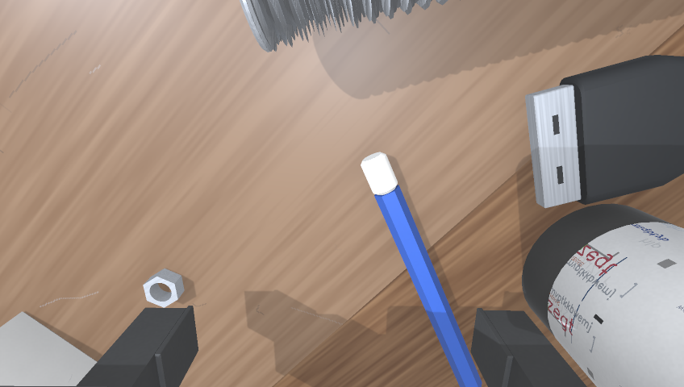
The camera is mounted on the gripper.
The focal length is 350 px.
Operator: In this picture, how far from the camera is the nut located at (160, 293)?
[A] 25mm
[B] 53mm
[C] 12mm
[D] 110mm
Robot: D
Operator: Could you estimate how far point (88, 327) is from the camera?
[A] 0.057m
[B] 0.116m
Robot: B
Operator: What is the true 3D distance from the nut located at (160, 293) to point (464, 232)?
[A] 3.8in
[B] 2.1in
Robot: A
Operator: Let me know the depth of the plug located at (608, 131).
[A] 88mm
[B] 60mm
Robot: A
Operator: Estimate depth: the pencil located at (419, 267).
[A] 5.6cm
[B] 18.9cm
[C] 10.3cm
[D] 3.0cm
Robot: C
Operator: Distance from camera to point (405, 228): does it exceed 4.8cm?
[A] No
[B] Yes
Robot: B
